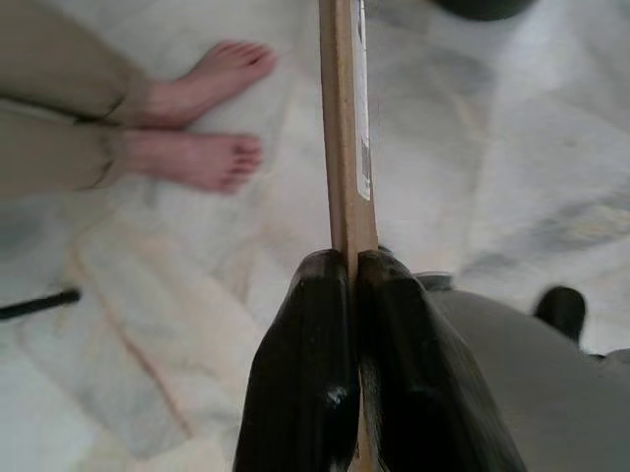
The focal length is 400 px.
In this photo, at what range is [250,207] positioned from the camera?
670 mm

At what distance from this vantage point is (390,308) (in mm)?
68

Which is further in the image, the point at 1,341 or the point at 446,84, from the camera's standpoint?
the point at 1,341

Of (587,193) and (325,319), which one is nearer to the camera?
(325,319)

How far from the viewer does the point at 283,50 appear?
670 millimetres

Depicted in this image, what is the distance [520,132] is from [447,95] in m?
0.129

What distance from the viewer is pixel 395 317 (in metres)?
0.066

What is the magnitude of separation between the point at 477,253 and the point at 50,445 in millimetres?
823

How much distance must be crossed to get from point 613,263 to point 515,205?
0.173 meters

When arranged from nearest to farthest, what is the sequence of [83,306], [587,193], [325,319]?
[325,319]
[587,193]
[83,306]

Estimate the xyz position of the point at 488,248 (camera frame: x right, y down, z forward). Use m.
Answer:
(0.270, 0.022, 0.630)

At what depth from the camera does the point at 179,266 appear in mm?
691

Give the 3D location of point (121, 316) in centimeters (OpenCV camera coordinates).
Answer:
(-35.2, 14.7, 71.5)

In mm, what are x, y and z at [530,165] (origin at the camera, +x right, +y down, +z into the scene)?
(335, -109, 629)

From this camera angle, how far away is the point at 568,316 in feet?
1.991

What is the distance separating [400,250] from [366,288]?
1.875 feet

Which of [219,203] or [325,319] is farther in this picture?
[219,203]

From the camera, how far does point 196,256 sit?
684 mm

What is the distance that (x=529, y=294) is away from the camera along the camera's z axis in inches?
24.63

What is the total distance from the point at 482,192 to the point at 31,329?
867mm

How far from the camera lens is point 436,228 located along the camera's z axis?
634mm

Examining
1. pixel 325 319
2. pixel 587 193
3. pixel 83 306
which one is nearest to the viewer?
pixel 325 319

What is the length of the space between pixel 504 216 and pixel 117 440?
0.757m
